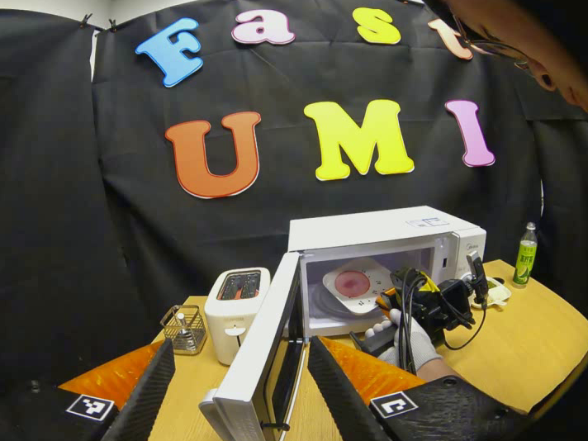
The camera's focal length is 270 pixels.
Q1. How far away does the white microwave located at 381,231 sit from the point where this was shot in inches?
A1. That's 19.7 in.

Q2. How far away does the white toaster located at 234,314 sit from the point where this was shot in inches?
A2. That's 15.7 in.

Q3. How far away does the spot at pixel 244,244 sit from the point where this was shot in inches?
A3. That's 31.0 in.

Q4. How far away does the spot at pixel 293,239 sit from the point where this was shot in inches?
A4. That's 20.1 in.

